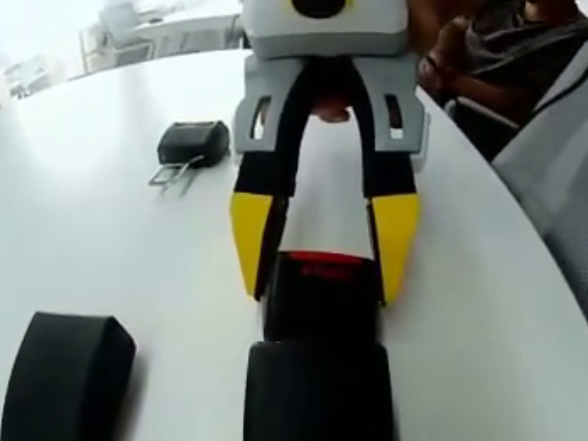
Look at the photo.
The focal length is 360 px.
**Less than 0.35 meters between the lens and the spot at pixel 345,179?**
Yes

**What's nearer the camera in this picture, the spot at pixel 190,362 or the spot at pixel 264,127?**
The spot at pixel 190,362

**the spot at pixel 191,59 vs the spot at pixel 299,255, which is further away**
The spot at pixel 191,59

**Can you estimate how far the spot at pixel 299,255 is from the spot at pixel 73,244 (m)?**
Approximately 0.160 meters

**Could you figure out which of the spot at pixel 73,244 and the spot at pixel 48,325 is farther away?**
The spot at pixel 73,244

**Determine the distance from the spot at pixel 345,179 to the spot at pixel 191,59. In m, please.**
Approximately 0.492 meters

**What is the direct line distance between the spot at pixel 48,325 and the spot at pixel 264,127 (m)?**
Approximately 0.137 meters

